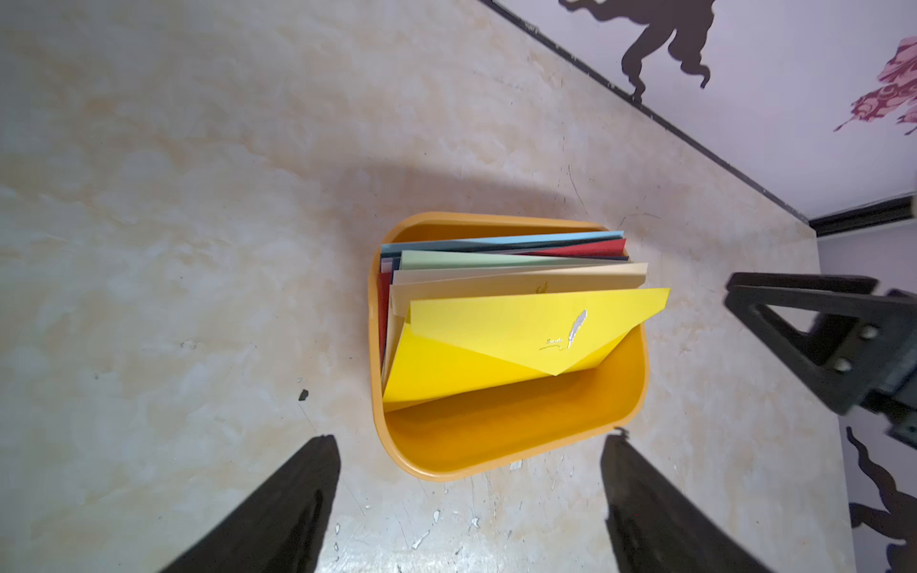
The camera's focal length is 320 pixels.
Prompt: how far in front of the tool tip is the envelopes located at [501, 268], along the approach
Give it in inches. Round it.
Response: 5 in

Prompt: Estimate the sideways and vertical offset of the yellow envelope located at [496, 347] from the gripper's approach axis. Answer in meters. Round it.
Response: 0.02 m to the right, then 0.04 m down

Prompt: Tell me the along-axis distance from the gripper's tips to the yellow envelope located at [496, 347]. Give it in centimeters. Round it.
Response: 10 cm

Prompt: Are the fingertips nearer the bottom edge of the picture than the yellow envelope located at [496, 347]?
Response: yes

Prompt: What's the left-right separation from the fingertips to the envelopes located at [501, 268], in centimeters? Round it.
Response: 3 cm to the right

